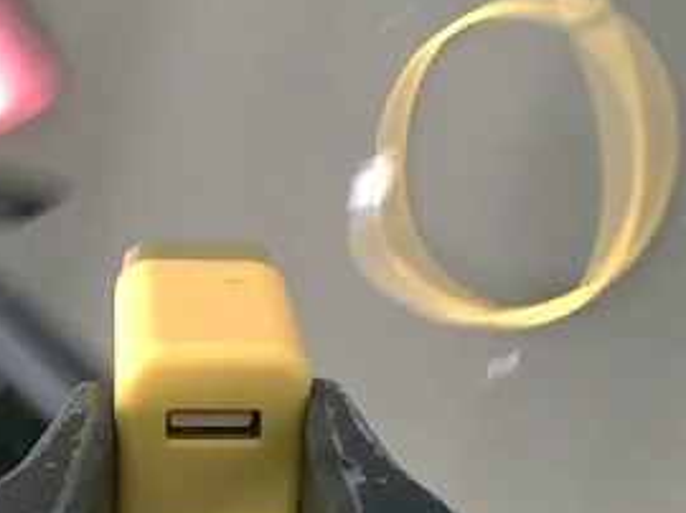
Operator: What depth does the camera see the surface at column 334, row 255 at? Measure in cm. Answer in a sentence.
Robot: The surface at column 334, row 255 sits about 42.3 centimeters away.
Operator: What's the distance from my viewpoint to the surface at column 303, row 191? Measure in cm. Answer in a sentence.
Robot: The camera is 43.6 centimeters from the surface at column 303, row 191.
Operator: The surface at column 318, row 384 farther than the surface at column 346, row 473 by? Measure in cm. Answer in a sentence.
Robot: It's 3.5 centimeters deeper.
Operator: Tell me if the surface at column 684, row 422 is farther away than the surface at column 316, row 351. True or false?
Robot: False
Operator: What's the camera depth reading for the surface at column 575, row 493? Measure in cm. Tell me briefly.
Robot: About 34.3 centimeters.
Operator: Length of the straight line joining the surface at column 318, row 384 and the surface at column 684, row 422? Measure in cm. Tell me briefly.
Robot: Approximately 21.0 centimeters.
